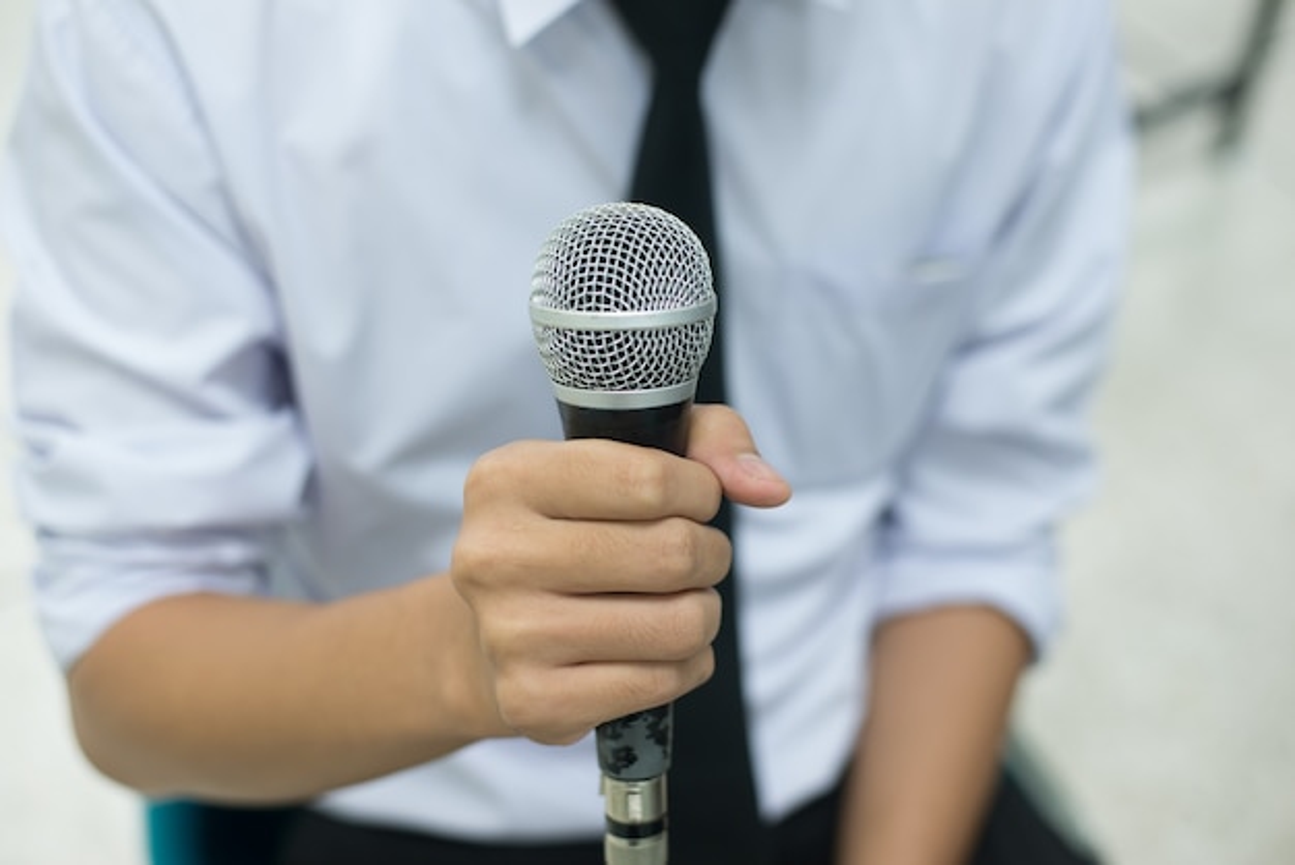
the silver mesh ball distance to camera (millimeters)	580
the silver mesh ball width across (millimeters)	51
